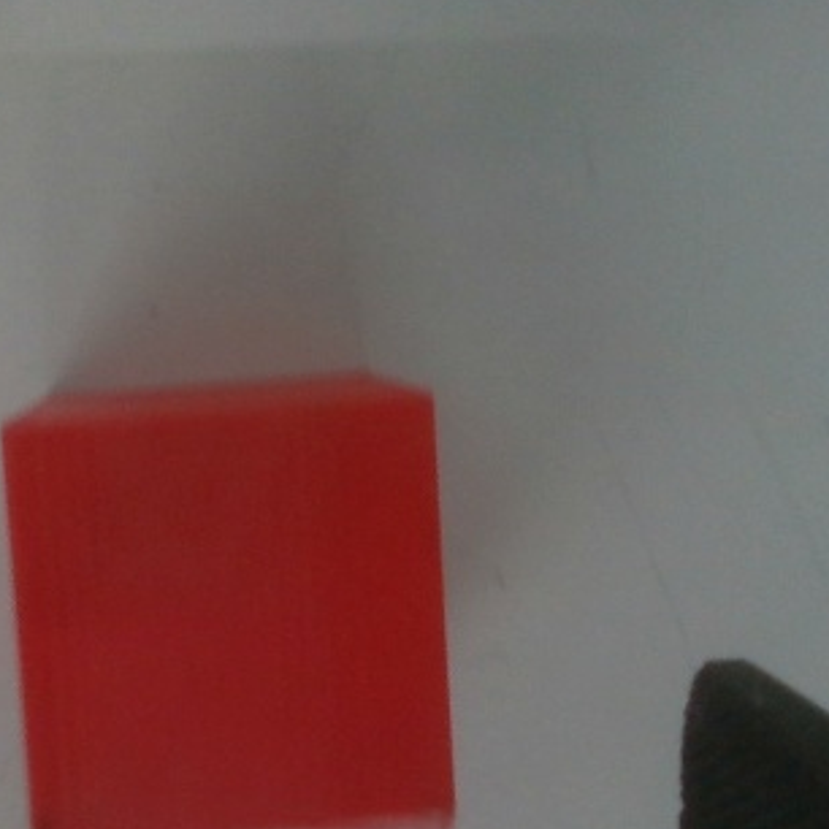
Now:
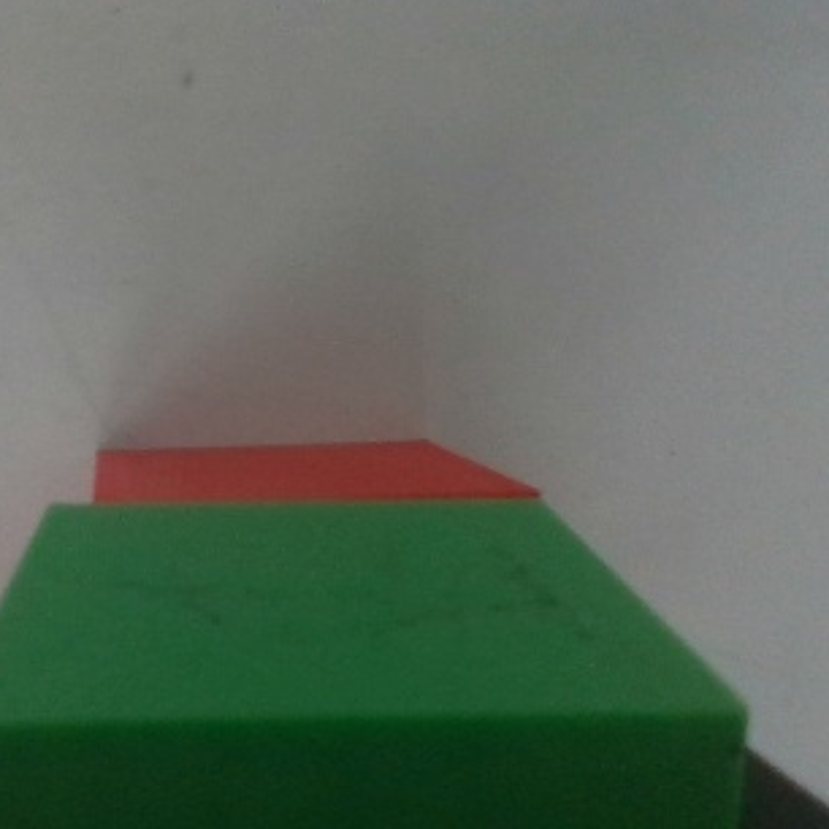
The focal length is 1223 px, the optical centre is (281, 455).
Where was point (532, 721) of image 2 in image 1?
moved
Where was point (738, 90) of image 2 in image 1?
out of view
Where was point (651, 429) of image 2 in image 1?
out of view
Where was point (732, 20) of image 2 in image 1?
out of view
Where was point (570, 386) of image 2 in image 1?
out of view
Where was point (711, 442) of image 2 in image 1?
out of view
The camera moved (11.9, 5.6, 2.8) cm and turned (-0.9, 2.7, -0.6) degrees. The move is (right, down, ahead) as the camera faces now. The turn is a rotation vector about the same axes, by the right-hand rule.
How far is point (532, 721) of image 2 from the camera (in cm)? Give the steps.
In image 1: it moved, so can't triangulate
Estimated depth ≈ 8.6 cm
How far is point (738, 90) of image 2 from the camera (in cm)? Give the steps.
In image 1: out of view, so can't triangulate
Estimated depth ≈ 17.9 cm
